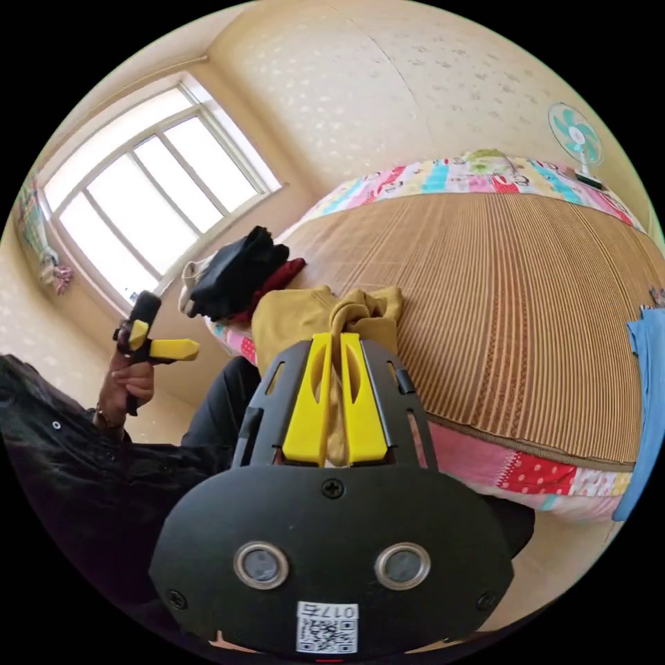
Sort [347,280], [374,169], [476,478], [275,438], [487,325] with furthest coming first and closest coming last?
1. [374,169]
2. [347,280]
3. [487,325]
4. [476,478]
5. [275,438]

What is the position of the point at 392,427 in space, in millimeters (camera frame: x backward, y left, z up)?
(-67, -23, -32)

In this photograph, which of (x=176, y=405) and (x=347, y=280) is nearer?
(x=347, y=280)

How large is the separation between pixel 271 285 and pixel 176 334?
1.227 meters

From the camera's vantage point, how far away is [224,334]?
0.719 metres

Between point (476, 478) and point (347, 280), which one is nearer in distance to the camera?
point (476, 478)

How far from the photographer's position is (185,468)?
0.280m

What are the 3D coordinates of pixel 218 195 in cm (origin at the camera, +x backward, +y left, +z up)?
(-127.1, 101.6, 130.3)

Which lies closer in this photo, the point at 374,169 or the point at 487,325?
the point at 487,325

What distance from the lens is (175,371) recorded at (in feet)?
4.280

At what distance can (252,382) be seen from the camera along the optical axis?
524 millimetres

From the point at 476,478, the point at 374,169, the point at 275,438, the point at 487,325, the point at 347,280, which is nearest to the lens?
the point at 275,438

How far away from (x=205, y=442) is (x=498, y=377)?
605 millimetres

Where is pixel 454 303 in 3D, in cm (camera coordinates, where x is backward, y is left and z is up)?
(-30.4, -22.2, 6.8)

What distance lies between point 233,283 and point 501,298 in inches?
27.71

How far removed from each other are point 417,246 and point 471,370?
1.190 feet

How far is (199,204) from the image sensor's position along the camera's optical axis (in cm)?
119.2

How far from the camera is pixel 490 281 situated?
28.6 centimetres

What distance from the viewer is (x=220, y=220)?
134.2cm

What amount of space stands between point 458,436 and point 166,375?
1.881 meters

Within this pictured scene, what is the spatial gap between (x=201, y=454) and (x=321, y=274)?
59.6 centimetres

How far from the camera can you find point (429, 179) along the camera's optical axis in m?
0.716

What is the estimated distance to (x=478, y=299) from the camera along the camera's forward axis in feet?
0.917
